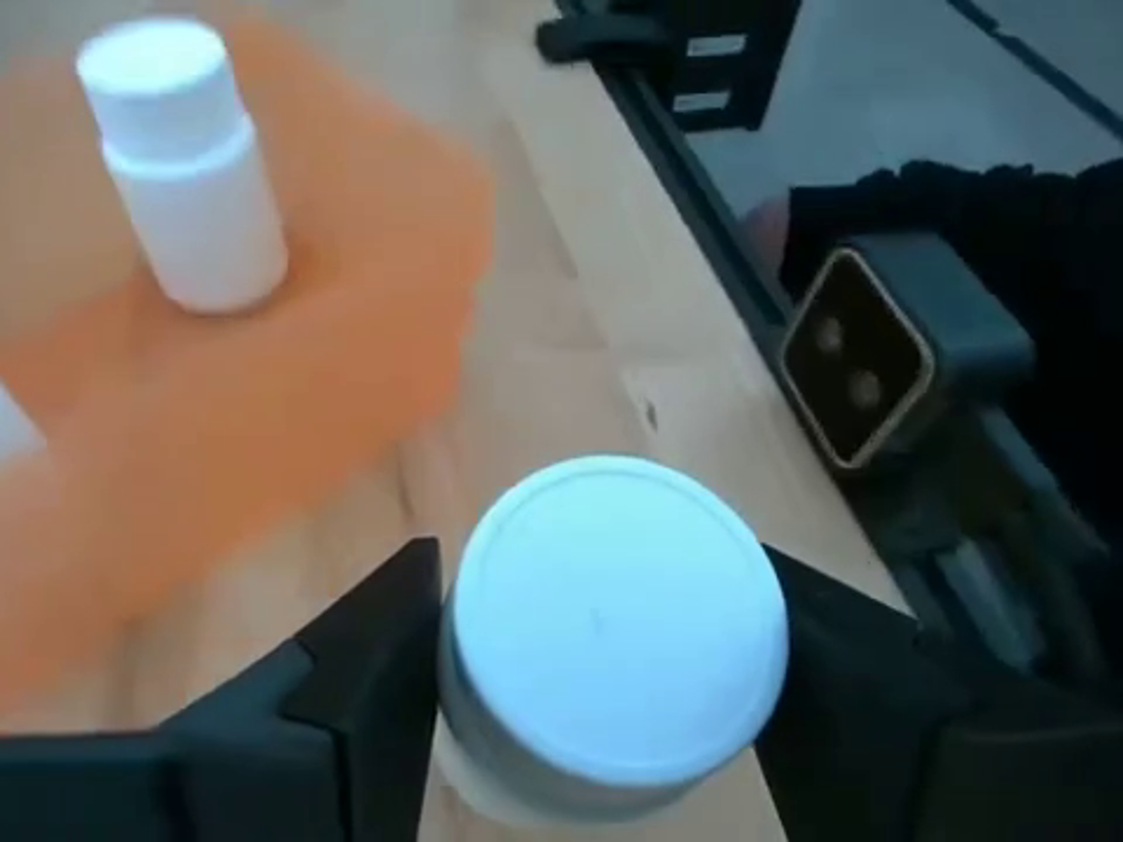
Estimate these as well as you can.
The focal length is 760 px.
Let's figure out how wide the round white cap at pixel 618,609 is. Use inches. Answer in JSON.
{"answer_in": 1.3}
